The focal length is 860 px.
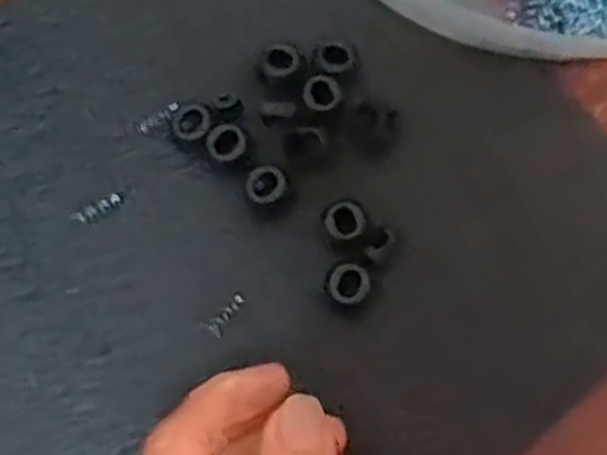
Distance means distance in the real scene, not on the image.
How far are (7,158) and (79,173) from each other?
2.6 cm

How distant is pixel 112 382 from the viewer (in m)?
0.29

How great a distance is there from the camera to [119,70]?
318 millimetres

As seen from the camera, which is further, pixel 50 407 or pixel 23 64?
pixel 23 64

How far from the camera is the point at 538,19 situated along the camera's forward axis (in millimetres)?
311

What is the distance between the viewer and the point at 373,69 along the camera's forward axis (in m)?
0.31

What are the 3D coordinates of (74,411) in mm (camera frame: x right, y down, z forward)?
(-75, 60, 288)

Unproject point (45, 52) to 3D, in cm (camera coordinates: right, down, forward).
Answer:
(-9.5, -6.5, 32.3)

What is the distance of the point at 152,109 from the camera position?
312 millimetres

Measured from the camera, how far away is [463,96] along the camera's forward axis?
307mm

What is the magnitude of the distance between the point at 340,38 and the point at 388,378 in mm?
124

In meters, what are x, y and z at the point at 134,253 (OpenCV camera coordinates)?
(-0.059, 0.009, 0.304)

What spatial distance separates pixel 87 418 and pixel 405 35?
0.572ft

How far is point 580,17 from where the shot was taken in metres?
0.30

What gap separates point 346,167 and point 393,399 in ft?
0.27

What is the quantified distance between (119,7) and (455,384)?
0.18 meters

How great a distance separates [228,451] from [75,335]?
83mm

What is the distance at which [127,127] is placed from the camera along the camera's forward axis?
1.022ft

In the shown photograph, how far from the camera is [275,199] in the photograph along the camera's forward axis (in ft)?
0.98

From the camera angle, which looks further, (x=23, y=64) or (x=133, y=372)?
(x=23, y=64)
